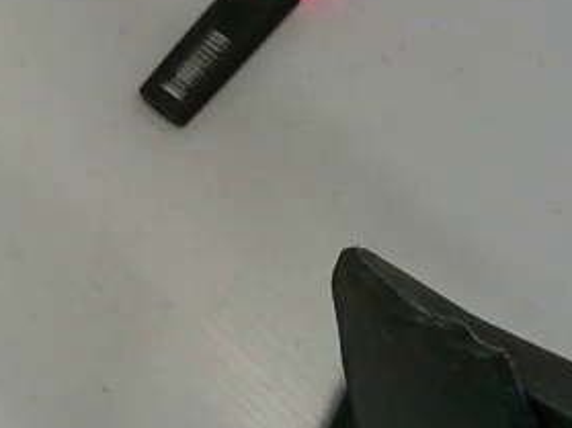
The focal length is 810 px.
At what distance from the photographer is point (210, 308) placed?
0.983 feet

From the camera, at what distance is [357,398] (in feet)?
0.469

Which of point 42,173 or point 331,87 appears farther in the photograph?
point 331,87

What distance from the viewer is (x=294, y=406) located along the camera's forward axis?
29.4 centimetres

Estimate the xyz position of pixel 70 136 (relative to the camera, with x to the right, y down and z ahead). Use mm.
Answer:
(-85, -31, 310)

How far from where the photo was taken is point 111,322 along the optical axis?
0.959 feet

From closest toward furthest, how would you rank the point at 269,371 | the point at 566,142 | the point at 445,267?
the point at 269,371, the point at 445,267, the point at 566,142

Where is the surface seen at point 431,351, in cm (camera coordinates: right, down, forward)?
(1.8, 1.7, 10.6)

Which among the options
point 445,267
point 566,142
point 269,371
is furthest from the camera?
point 566,142

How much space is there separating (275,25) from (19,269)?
0.463ft

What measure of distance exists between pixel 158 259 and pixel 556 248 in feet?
0.498

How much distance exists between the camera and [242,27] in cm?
31.9

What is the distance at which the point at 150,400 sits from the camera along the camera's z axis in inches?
11.30

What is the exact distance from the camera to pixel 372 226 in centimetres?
31.8

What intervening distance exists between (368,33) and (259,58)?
1.86 inches

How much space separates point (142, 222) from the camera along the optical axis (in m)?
0.304

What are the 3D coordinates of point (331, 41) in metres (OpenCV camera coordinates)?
(0.018, -0.072, 0.338)

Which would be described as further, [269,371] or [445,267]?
[445,267]

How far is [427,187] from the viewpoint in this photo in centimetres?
32.6

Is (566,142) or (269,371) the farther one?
(566,142)

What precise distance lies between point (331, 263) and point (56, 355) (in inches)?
4.25

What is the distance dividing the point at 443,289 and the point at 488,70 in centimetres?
9.5

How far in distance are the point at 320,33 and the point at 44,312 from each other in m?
0.160
